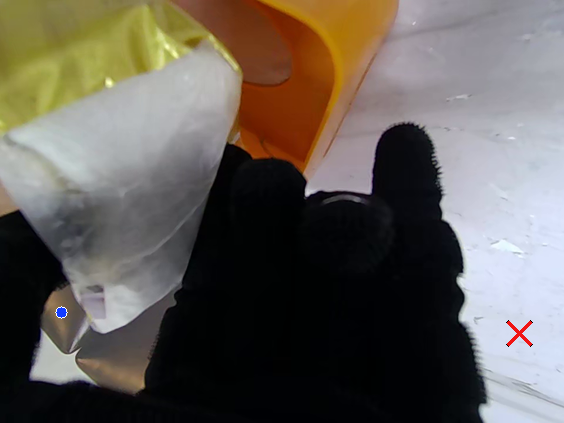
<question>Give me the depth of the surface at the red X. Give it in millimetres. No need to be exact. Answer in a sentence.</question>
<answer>The z-distance from the camera to the surface at the red X is 213 millimetres.</answer>
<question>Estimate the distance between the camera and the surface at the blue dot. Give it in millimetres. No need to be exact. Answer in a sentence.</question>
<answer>The distance from the camera to the surface at the blue dot is 385 millimetres.</answer>
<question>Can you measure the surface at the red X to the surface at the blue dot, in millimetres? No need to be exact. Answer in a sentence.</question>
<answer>The straight-line distance between the surface at the red X and the surface at the blue dot is 468 millimetres.</answer>
